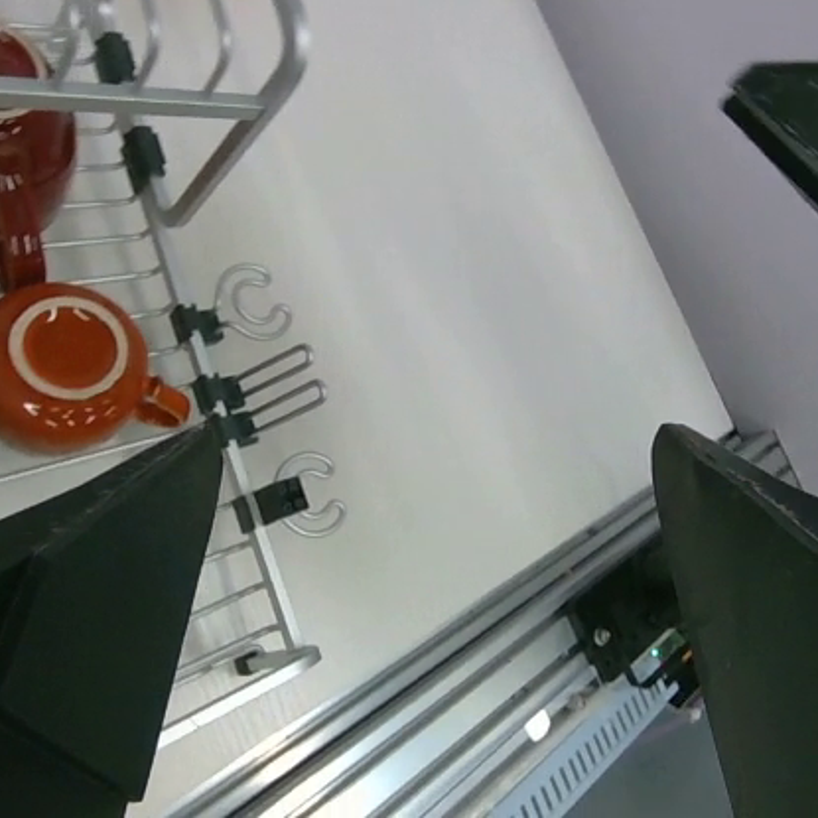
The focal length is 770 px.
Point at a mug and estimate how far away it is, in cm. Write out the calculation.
Location: (56, 375)
Endpoints: (50, 282), (88, 447)
Apparent size = √((88 - 50)² + (447 - 282)²) = 169 px
Physical size ≈ 7.9 cm
Distance from the camera = focal length · physical size / apparent size = 770 · 7.9 / 169 = 36.0 cm
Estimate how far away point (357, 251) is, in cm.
60.2
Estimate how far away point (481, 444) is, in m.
0.614
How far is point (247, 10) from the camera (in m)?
0.617
